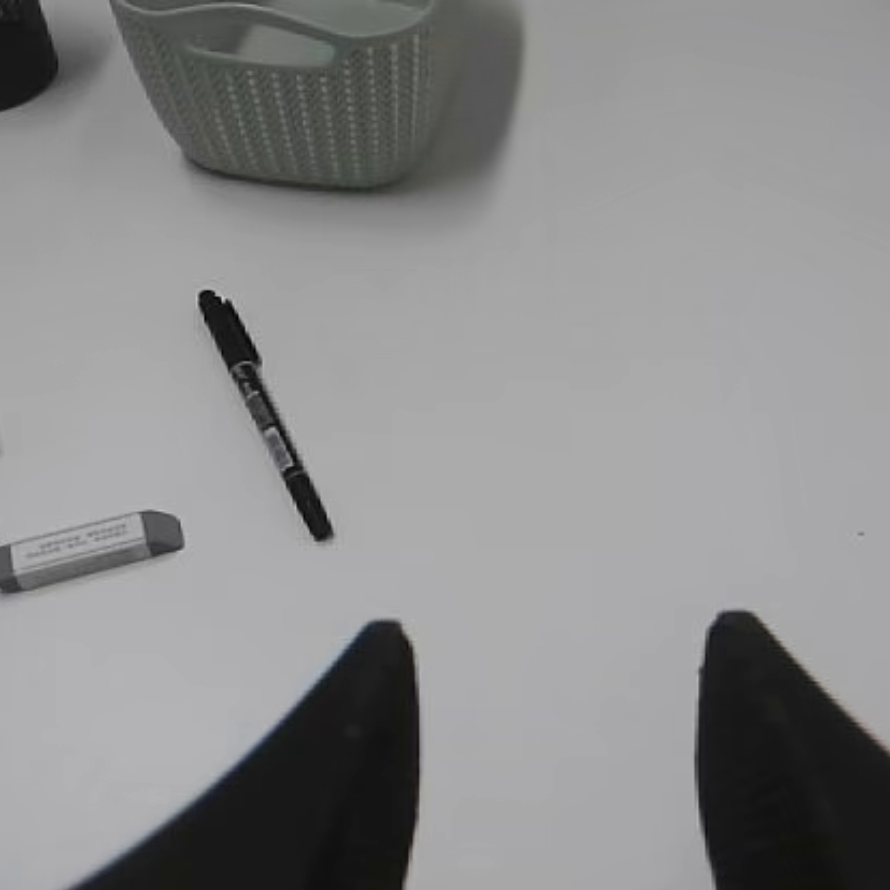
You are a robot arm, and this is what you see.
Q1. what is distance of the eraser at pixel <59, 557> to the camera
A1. 37.3cm

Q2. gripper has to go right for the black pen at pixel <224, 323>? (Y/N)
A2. N

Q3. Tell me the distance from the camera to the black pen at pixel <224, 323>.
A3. 44.8cm

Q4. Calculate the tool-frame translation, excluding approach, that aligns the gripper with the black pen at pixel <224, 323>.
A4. 13.8cm left, then 5.4cm down

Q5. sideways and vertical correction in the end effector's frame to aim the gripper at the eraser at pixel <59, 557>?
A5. 17.4cm left, then 10.8cm down

